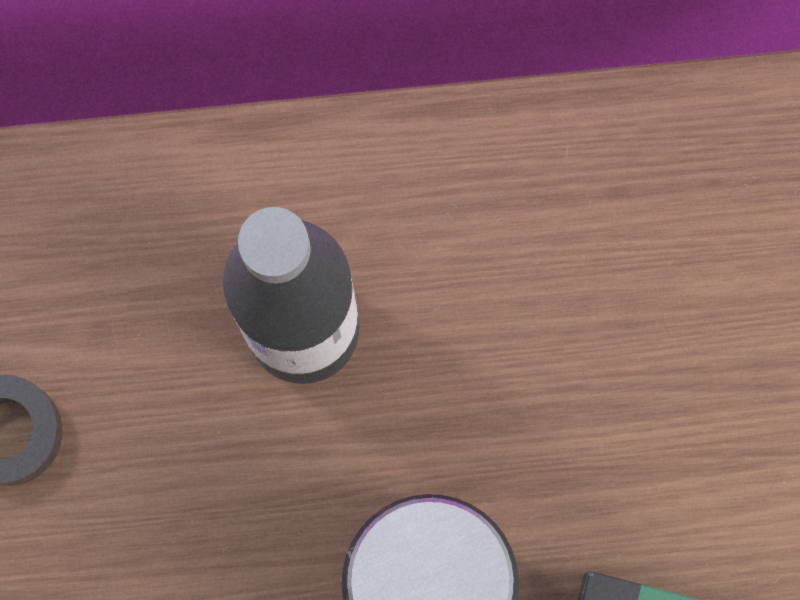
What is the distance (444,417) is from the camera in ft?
3.680

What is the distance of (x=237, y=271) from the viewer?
970 mm

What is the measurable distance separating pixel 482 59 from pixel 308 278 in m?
0.586

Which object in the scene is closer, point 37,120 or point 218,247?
point 218,247

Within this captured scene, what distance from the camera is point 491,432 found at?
44.10 inches

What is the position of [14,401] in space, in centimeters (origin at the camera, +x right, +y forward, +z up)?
(-20.3, 111.7, -5.3)

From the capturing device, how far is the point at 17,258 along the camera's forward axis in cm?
113.9

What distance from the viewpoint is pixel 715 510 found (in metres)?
1.112

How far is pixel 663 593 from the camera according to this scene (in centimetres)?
106.5

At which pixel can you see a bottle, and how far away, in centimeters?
[292, 296], 95.0 centimeters

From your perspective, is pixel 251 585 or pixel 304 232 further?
pixel 251 585

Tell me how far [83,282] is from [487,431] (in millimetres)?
230

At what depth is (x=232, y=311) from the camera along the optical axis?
0.990 m

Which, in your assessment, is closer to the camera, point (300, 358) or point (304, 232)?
point (304, 232)

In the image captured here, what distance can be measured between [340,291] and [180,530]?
0.655 ft

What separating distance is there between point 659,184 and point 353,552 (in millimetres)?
288

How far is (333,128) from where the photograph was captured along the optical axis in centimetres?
115.0

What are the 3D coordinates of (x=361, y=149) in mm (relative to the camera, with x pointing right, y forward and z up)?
(-21, 1147, 81)
